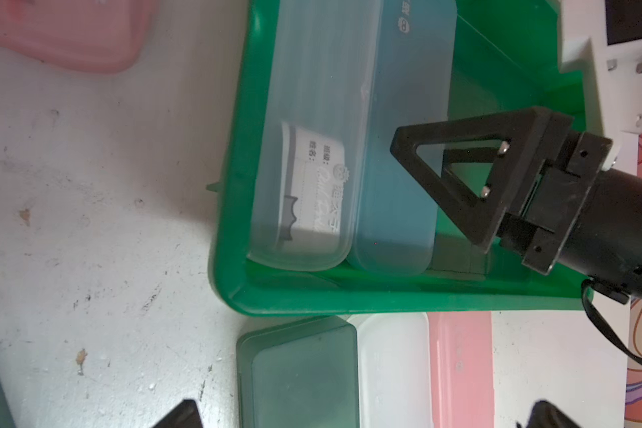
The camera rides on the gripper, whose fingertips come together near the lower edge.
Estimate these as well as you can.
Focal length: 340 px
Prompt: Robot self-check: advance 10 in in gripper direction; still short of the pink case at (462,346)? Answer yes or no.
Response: no

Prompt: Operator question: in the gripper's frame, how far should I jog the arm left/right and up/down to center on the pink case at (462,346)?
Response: Go 8.7 cm right and 12.7 cm down.

